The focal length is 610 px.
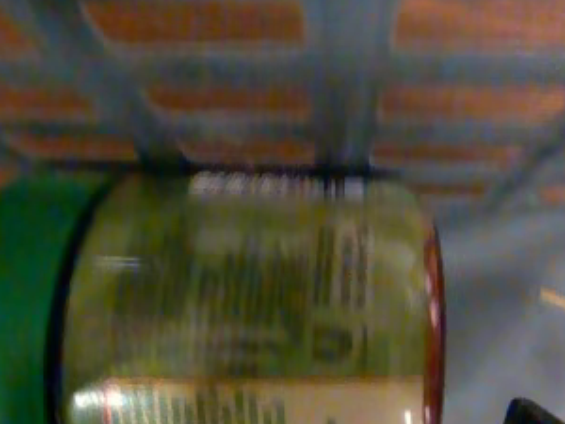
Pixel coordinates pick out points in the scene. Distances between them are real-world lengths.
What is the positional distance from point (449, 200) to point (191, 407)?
7.3 centimetres

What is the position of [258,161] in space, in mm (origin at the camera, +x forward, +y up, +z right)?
(117, 10, -5)

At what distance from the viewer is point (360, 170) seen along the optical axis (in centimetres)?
11.7

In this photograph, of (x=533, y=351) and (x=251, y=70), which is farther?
(x=533, y=351)

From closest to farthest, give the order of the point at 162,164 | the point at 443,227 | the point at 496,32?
1. the point at 496,32
2. the point at 162,164
3. the point at 443,227

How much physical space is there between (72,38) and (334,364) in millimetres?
57

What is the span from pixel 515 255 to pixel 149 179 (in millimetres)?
90

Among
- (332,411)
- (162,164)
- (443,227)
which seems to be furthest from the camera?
(443,227)

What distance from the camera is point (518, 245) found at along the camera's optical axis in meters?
0.151

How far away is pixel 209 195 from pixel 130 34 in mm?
40

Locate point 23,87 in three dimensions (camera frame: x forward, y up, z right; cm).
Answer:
(9.0, 1.9, -3.9)

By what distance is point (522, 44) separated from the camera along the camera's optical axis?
7.1 centimetres

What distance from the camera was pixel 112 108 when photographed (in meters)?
0.096

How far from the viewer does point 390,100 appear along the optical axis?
8.8cm

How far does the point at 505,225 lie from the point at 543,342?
0.031 m

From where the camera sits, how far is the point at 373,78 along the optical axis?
82 millimetres

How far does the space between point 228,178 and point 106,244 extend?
2.8 cm

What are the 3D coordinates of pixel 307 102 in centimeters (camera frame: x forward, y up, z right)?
(9.0, 1.6, 0.3)

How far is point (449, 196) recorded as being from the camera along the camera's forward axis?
0.131 metres

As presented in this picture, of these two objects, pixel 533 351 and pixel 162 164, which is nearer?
pixel 162 164

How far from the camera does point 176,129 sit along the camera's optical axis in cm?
10.3

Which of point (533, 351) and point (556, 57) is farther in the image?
point (533, 351)

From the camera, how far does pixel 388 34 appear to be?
71 millimetres
